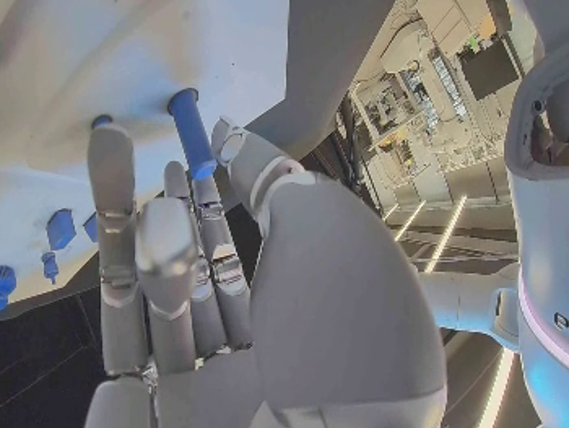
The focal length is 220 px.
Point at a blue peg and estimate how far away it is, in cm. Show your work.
Pixel: (191, 131)
Edges: (180, 92), (203, 178)
Apparent size = √((203 − 180)² + (178 − 92)²) = 89 px
Physical size ≈ 4.7 cm
Depth = focal length × physical size / apparent size = 220 × 4.7 / 89 = 11.6 cm
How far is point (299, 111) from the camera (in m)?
0.301
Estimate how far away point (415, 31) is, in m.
1.581
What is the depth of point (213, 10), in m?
0.090
